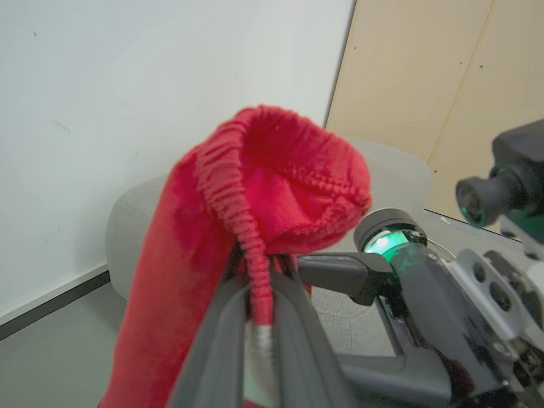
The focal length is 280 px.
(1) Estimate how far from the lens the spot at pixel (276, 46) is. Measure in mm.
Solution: 1057 millimeters.
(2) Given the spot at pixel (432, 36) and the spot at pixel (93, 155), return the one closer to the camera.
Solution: The spot at pixel (93, 155).
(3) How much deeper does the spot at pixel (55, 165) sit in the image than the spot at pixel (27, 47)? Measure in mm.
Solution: 101 millimeters.
